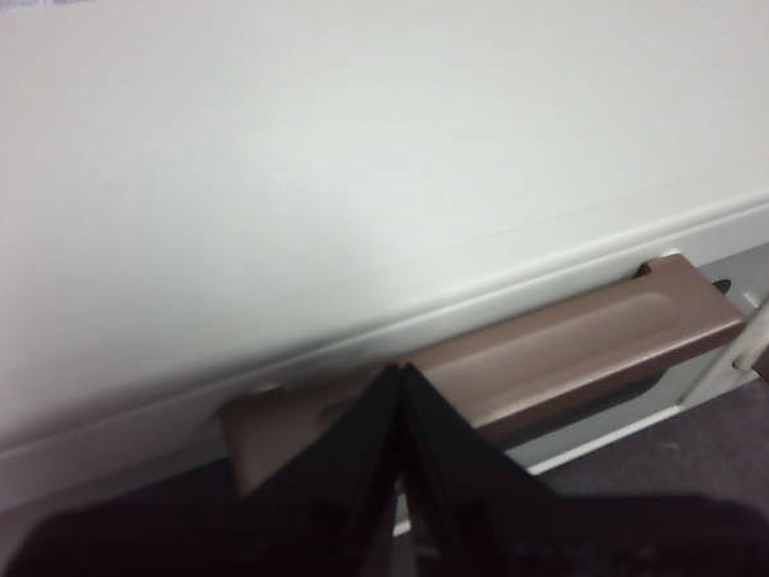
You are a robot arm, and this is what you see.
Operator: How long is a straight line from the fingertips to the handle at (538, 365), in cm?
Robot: 3.9 centimetres.
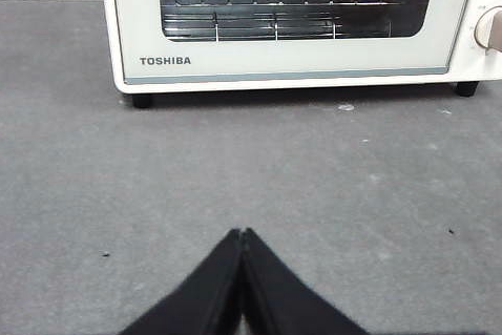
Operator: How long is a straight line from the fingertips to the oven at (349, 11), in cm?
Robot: 31.9 centimetres.
